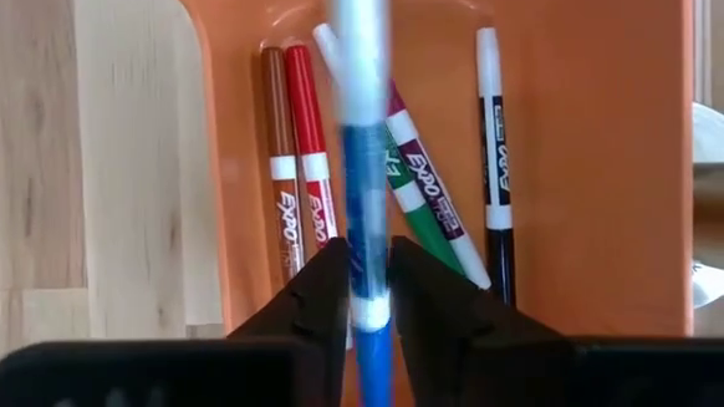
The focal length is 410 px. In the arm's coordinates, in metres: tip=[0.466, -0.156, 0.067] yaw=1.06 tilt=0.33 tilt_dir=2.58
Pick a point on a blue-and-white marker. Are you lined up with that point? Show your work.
Blue-and-white marker: pixel (361, 146)
Where the gripper would land: (373, 252)
Error right in the image ≈ -0.004 m
Error up in the image ≈ 0.028 m
Image right, in the arm's axes = (cos(yaw), sin(yaw)) = (cos(1.06), sin(1.06)) = (0.489, 0.872)
Image up, in the arm's axes = (-sin(yaw), cos(yaw)) = (-0.872, 0.489)
Move = error right × image right + error up × image up = -0.004 × (0.489, 0.872) + 0.028 × (-0.872, 0.489) = (-0.026, 0.010) m
Goal = tip + move = (0.466, -0.156) + (-0.026, 0.010) = (0.440, -0.146) m
Distance to move = √((-0.026)² + 0.010²) = 0.028 m
Lined up (within 0.02 m)? 0.028 ≥ 0.02, so no
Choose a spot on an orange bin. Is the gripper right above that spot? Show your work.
Orange bin: pixel (600, 146)
Where the gripper would land: (373, 252)
Error right in the image ≈ 0.084 m
Error up in the image ≈ 0.031 m
Image right, in the arm's axes = (cos(yaw), sin(yaw)) = (cos(1.06), sin(1.06)) = (0.489, 0.872)
Image up, in the arm's axes = (-sin(yaw), cos(yaw)) = (-0.872, 0.489)
Move = error right × image right + error up × image up = 0.084 × (0.489, 0.872) + 0.031 × (-0.872, 0.489) = (0.014, 0.088) m
Goal = tip + move = (0.466, -0.156) + (0.014, 0.088) = (0.480, -0.068) m
Distance to move = √(0.014² + 0.088²) = 0.089 m
Lined up (within 0.02 m)? 0.089 ≥ 0.02, so no
